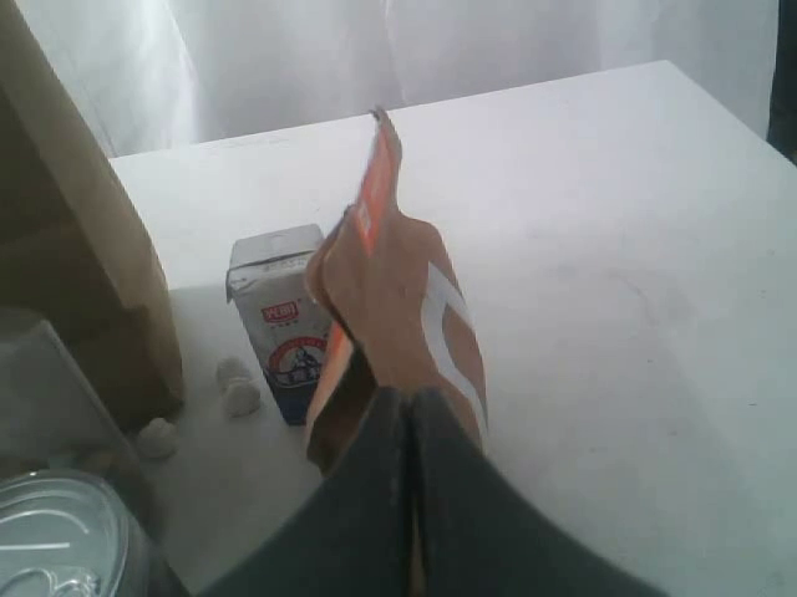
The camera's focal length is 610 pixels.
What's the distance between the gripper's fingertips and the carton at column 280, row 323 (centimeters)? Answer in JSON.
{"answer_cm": 19.4}
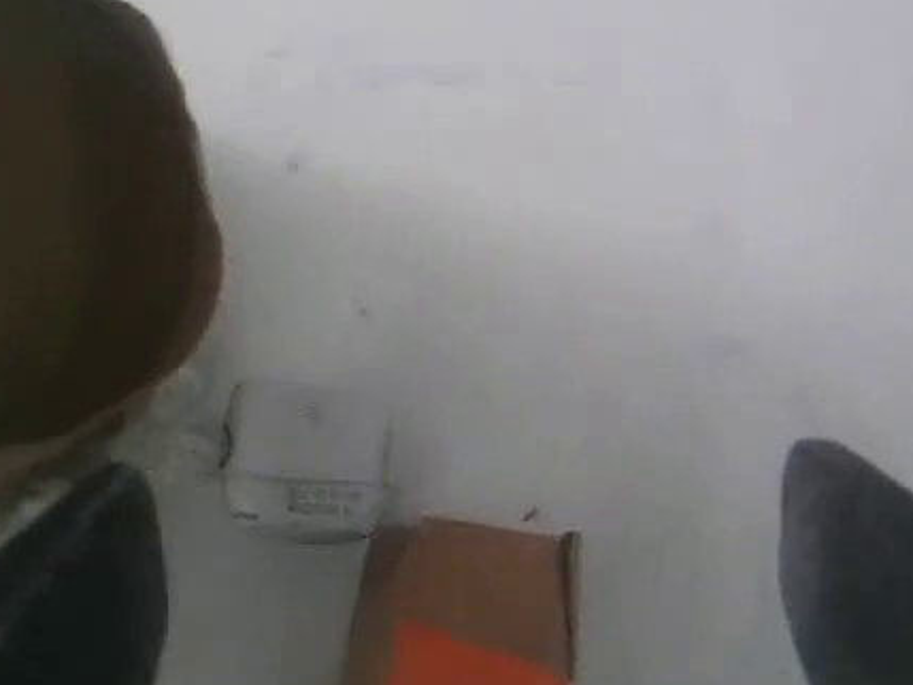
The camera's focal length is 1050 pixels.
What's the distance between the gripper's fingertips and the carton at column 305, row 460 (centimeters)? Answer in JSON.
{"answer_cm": 19.4}
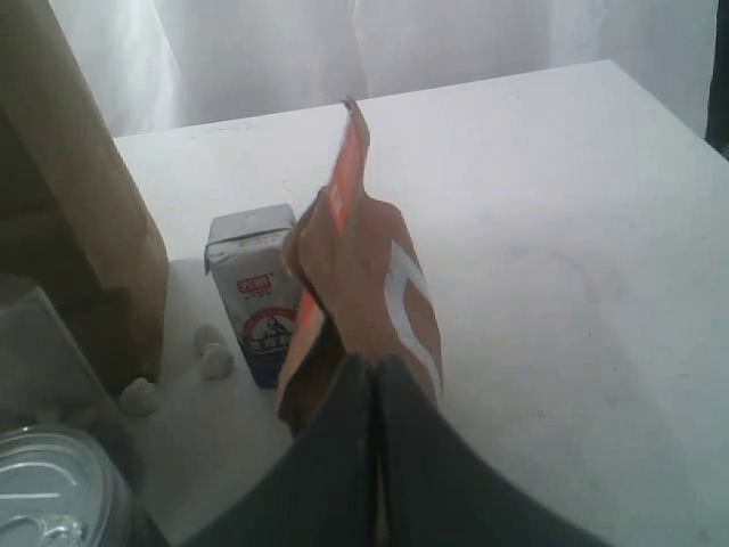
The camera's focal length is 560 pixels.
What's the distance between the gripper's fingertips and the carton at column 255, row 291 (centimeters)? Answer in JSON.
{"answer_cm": 19.2}
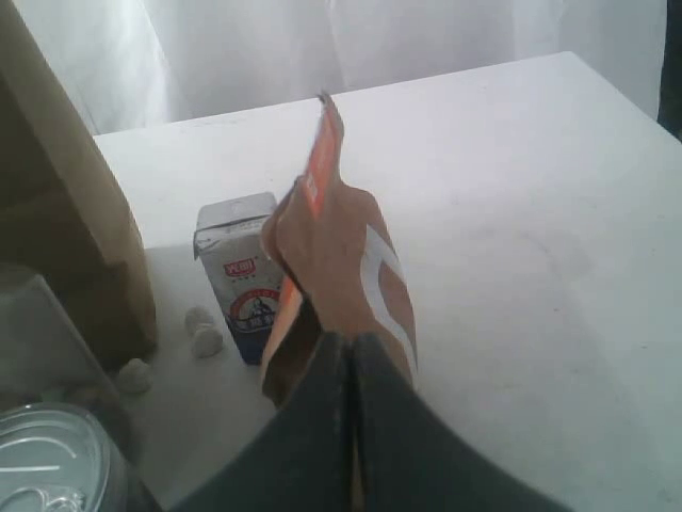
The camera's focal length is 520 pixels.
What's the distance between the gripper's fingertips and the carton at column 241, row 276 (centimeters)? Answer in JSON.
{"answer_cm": 19.3}
